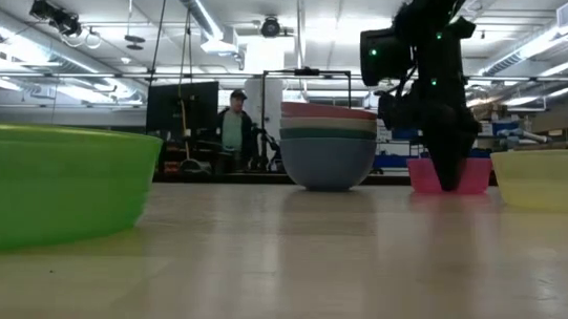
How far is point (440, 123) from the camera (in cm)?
36.1
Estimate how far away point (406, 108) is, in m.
0.39
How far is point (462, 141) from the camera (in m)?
0.41
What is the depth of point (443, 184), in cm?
43.0
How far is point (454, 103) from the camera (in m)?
0.42
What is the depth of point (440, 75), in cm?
42.9
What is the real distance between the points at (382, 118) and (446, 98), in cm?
8.3
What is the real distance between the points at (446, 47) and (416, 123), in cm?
12.5
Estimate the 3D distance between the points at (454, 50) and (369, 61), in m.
0.11
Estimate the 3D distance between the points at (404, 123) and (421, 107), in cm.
2.5
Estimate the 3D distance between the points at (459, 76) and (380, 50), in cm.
10.3
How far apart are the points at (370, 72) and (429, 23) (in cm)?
10.6
